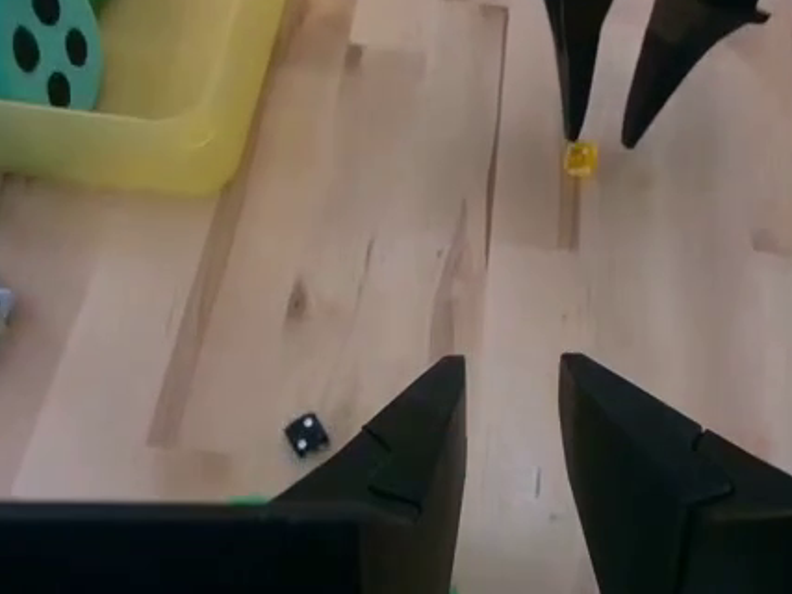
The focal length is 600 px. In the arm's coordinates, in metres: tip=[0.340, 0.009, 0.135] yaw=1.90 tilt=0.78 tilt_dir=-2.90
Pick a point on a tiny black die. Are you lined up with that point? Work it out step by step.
Tiny black die: pixel (305, 433)
Going straight down, the gripper lands at: (458, 468)
Error right in the image ≈ -0.060 m
Error up in the image ≈ 0.011 m
Image right, in the arm's axes = (cos(yaw), sin(yaw)) = (cos(1.90), sin(1.90)) = (-0.323, 0.946)
Image up, in the arm's axes = (-sin(yaw), cos(yaw)) = (-0.946, -0.323)
Move = error right × image right + error up × image up = -0.060 × (-0.323, 0.946) + 0.011 × (-0.946, -0.323) = (0.009, -0.060) m
Target = tip + move = (0.340, 0.009) + (0.009, -0.060) = (0.349, -0.051) m
Length of the move = √(0.009² + (-0.060)²) = 0.061 m
Lined up (within 0.02 m)? 0.061 ≥ 0.02, so no
